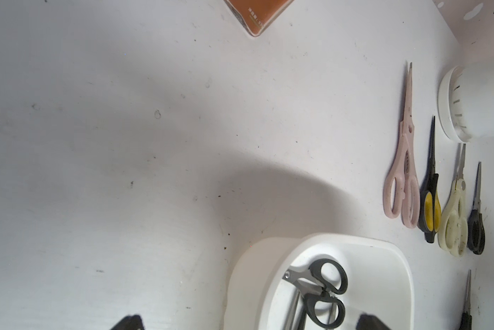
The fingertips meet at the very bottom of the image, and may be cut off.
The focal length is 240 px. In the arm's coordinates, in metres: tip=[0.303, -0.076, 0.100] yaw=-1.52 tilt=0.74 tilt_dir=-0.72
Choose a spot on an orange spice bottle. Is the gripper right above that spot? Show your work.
Orange spice bottle: at (258, 1)
Going straight down, the gripper lands at: (184, 270)
Gap right in the picture ≈ 0.044 m
Gap up in the picture ≈ 0.183 m
Picture right, in the arm's axes = (cos(yaw), sin(yaw)) = (cos(-1.52), sin(-1.52)) = (0.051, -0.999)
Picture up, in the arm's axes = (-sin(yaw), cos(yaw)) = (0.999, 0.051)
Move = gap right × picture right + gap up × picture up = 0.044 × (0.051, -0.999) + 0.183 × (0.999, 0.051) = (0.185, -0.035) m
New position = tip + move = (0.303, -0.076) + (0.185, -0.035) = (0.488, -0.111) m
Length of the move = √(0.185² + (-0.035)²) = 0.188 m
Lined up (within 0.02 m)? 0.188 ≥ 0.02, so no
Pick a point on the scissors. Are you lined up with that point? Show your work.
Scissors: at (406, 202)
Going straight down, the gripper lands at: (184, 270)
Gap right in the picture ≈ 0.291 m
Gap up in the picture ≈ 0.043 m
Picture right, in the arm's axes = (cos(yaw), sin(yaw)) = (cos(-1.52), sin(-1.52)) = (0.051, -0.999)
Picture up, in the arm's axes = (-sin(yaw), cos(yaw)) = (0.999, 0.051)
Move = gap right × picture right + gap up × picture up = 0.291 × (0.051, -0.999) + 0.043 × (0.999, 0.051) = (0.058, -0.289) m
New position = tip + move = (0.303, -0.076) + (0.058, -0.289) = (0.361, -0.365) m
Length of the move = √(0.058² + (-0.289)²) = 0.295 m
Lined up (within 0.02 m)? 0.295 ≥ 0.02, so no
